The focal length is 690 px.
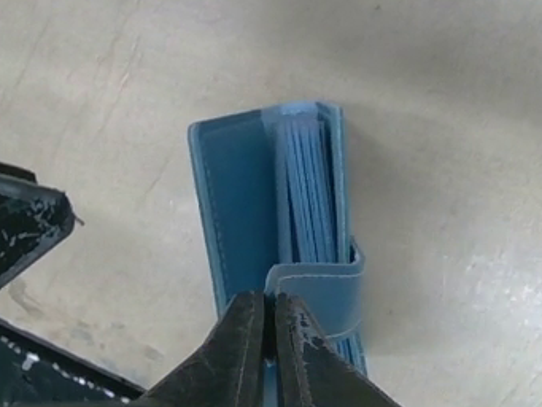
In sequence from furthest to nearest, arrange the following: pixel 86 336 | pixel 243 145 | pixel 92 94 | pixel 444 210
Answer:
pixel 86 336
pixel 92 94
pixel 444 210
pixel 243 145

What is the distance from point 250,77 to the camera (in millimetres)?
262

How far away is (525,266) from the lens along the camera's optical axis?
0.242 metres

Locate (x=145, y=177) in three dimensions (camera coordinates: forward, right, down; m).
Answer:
(0.287, -0.052, -0.011)

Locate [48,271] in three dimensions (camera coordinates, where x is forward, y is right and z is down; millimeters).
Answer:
(316, -101, 31)

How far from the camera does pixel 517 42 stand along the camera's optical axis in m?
0.227

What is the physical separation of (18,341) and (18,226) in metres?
0.174

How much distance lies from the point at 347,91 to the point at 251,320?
0.480 ft

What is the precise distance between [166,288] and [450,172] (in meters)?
0.129

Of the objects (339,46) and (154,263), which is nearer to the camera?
(339,46)

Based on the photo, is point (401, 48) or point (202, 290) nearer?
point (401, 48)

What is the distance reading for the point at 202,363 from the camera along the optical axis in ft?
0.327

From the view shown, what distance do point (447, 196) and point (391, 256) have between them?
0.031 meters

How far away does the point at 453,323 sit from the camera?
25.5 cm

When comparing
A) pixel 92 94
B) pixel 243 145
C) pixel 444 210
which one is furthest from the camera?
pixel 92 94

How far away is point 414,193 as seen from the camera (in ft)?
0.819

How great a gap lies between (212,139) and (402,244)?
3.34 inches

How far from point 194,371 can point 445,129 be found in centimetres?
16.8

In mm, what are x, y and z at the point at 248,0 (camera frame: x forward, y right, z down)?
(256, -8, -75)

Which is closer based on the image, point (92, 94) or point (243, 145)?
point (243, 145)

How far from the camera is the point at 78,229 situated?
0.305 meters

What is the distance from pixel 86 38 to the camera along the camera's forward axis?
0.282 metres

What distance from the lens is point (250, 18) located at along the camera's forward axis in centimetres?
25.7
